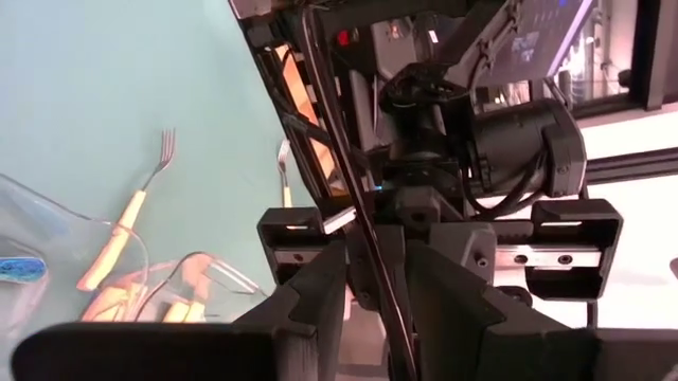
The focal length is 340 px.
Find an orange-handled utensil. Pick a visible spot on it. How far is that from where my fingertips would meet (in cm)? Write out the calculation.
Where the fingertips would meet: at (373, 254), depth ≈ 11.0 cm
Orange-handled utensil: at (100, 270), depth ≈ 33.1 cm
Ahead = object depth − fingertip depth = 33.1 − 11.0 = 22.1 cm
Right of the fingertips ≈ -24.6 cm
Down from the fingertips ≈ 5.5 cm
Total distance = √(ahead² + right² + down²) = √(22.1² + (-24.6)² + 5.5²) = 33.5 cm
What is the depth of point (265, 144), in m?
0.61
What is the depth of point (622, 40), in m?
2.65
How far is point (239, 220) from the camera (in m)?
0.53
